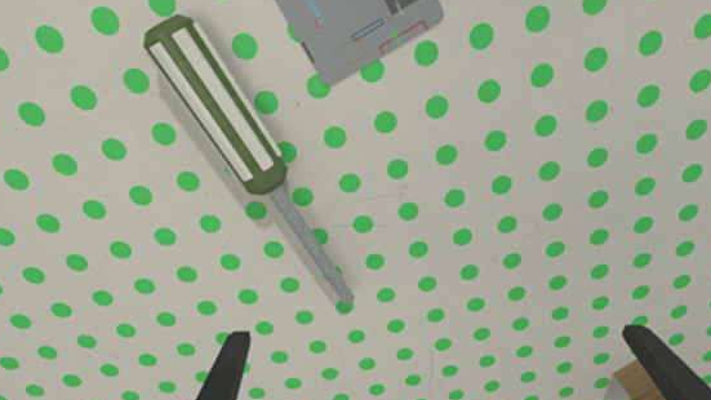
Q1. what is distance of the screwdriver near [230, 124] to the camera
Answer in cm. Reply in plain English.
A1. Its depth is about 16.1 cm.

Q2. If I'm looking through this camera, how far away is the cube near [644, 392] (cm)? Reply in plain English.
A2. Approximately 24.8 cm.

Q3. What distance is there between the screwdriver near [230, 124] and the cube near [644, 392] (cm)? Reply in plain English.
A3. roughly 27.1 cm

Q4. Is the spot at pixel [130, 97] in excess of 25 cm from the lens? Answer yes or no.
A4. No.

Q5. The spot at pixel [472, 93] is how far from the camera (cm)? Reply in plain English.
A5. Maybe 18.3 cm.

Q6. distance from camera to the spot at pixel [430, 260] (cm)? Reply in plain English.
A6. That's 21.9 cm.

Q7. Let me know the depth of the spot at pixel [41, 356]. Answer in cm. Reply in plain English.
A7. Approximately 22.9 cm.

Q8. How long would a straight line from the spot at pixel [130, 97] to the spot at pixel [145, 118] be (cm)? Reply in plain English.
A8. roughly 0.9 cm

